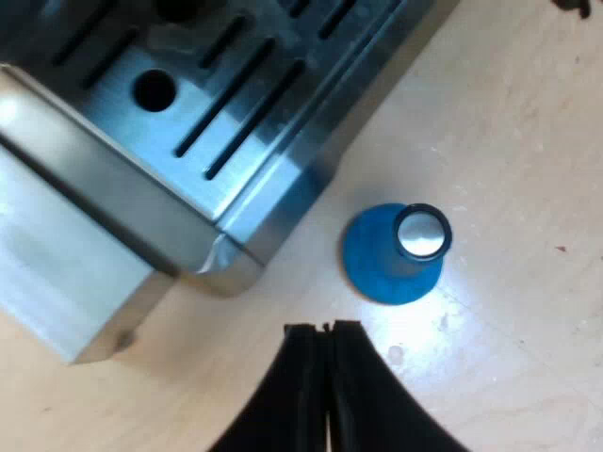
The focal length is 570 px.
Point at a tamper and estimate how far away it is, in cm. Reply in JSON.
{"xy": [394, 254], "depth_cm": 22.5}
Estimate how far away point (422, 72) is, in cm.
29.8
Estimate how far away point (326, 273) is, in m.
0.281
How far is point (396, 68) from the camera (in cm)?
26.7
